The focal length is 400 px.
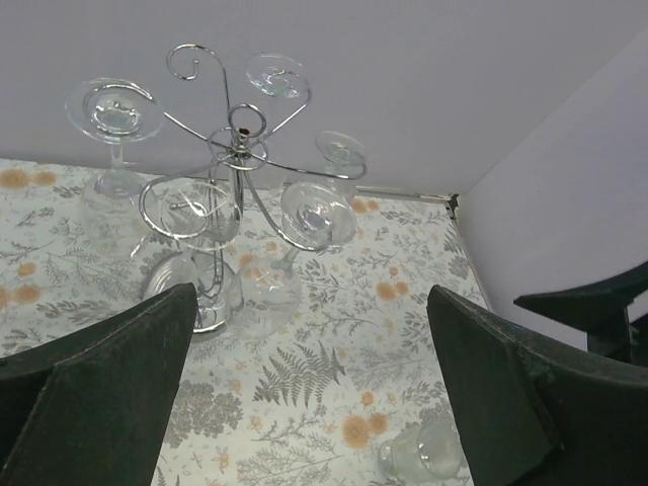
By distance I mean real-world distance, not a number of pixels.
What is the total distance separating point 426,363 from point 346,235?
0.46m

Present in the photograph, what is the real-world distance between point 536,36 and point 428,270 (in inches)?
17.85

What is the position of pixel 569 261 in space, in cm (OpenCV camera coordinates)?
(47.1, 2.8, 73.1)

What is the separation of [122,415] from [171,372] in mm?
31

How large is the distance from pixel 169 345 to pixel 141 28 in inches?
21.03

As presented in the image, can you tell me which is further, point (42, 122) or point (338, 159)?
point (42, 122)

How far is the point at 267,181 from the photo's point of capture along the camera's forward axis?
800mm

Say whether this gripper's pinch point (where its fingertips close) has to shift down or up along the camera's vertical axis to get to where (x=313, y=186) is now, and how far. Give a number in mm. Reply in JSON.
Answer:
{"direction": "up", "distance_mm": 70}

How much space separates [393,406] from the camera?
63.8 cm

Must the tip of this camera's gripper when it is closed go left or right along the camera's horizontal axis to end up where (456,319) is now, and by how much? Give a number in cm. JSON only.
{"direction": "right", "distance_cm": 4.4}

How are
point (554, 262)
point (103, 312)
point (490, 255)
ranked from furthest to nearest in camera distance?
point (490, 255)
point (554, 262)
point (103, 312)

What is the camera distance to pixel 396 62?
2.098 feet

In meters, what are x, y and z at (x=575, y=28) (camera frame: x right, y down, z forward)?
(0.423, -0.355, 0.639)

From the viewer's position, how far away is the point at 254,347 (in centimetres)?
60.6

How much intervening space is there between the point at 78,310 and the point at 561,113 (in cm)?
91.6

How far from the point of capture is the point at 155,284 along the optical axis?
580 mm

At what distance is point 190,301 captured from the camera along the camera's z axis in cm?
14.4

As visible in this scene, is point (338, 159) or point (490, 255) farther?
point (490, 255)

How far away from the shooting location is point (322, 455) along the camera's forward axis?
559 mm

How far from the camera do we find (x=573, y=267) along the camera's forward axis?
0.72m

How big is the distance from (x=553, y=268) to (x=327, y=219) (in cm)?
62.0

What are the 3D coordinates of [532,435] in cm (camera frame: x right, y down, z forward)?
(4.3, 3.8, 7.8)

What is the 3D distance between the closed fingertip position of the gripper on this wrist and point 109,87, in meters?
0.28

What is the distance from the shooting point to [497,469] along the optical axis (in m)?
0.09

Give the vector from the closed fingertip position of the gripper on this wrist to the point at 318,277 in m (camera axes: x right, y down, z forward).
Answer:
(0.006, 0.038, 0.570)

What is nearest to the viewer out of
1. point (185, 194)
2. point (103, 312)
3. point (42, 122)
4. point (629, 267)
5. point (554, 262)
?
point (185, 194)

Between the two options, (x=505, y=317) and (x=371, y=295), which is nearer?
(x=371, y=295)
